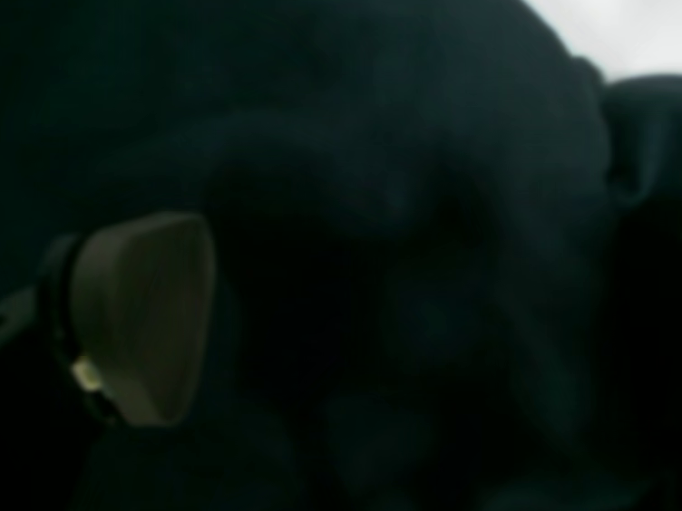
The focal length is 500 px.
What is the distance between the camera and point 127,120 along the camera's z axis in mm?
121

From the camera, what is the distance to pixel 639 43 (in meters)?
0.125

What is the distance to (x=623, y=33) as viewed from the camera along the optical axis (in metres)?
0.126

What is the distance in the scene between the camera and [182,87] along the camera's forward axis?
0.389 feet

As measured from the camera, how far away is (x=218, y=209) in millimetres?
109

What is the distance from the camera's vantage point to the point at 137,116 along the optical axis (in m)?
0.121

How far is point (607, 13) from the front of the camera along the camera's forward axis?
5.03 inches

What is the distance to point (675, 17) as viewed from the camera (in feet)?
0.397
